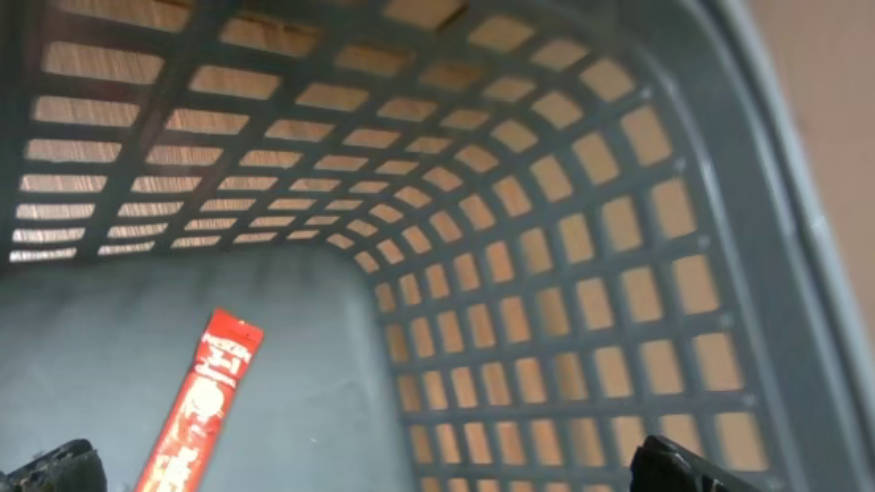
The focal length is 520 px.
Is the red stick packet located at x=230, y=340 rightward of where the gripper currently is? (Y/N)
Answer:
N
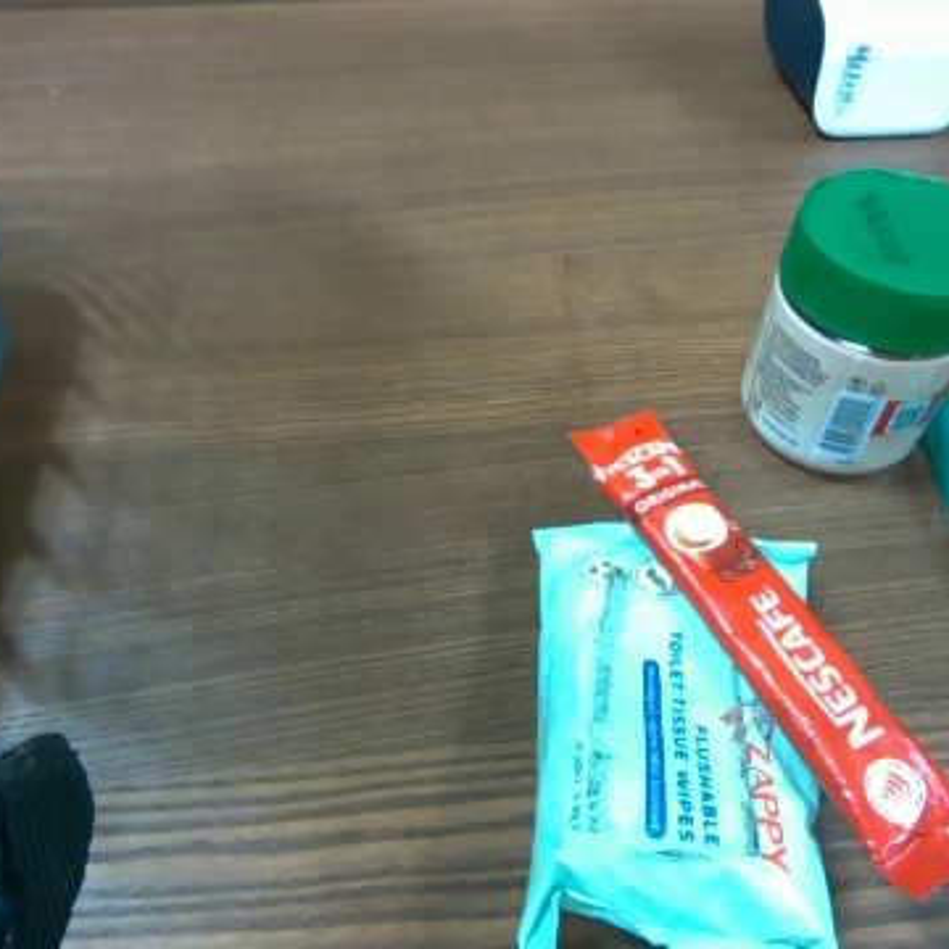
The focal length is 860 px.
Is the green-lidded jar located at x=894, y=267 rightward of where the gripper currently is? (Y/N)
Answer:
Y
